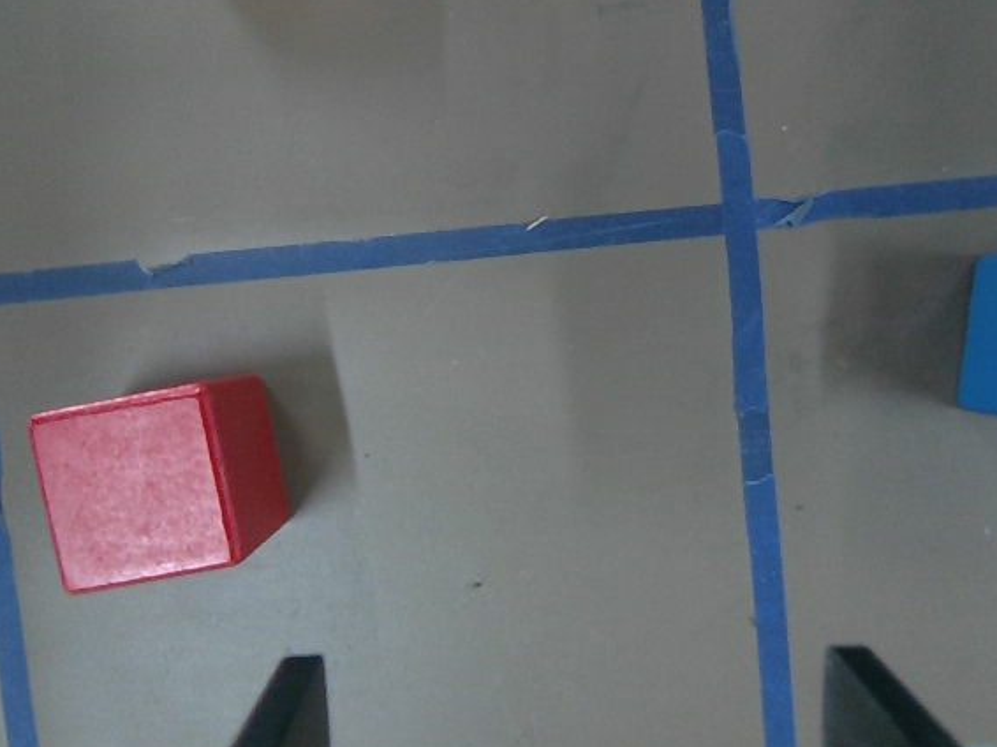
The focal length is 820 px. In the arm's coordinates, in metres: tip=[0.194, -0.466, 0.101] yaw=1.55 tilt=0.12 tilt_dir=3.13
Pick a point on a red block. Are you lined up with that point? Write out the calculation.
Red block: pixel (159, 480)
Spot straight below the gripper: (548, 557)
Gap right in the image ~ -0.103 m
Gap up in the image ~ 0.033 m
Image right, in the arm's axes = (cos(yaw), sin(yaw)) = (cos(1.55), sin(1.55)) = (0.021, 1.000)
Image up, in the arm's axes = (-sin(yaw), cos(yaw)) = (-1.000, 0.021)
Move = gap right * image right + gap up * image up = -0.103 * (0.021, 1.000) + 0.033 * (-1.000, 0.021) = (-0.035, -0.102) m
Target = tip + move = (0.194, -0.466) + (-0.035, -0.102) = (0.159, -0.568) m
Distance to move = sqrt((-0.035)**2 + (-0.102)**2) = 0.108 m
Lined up (within 0.02 m)? 0.108 >= 0.02, so no
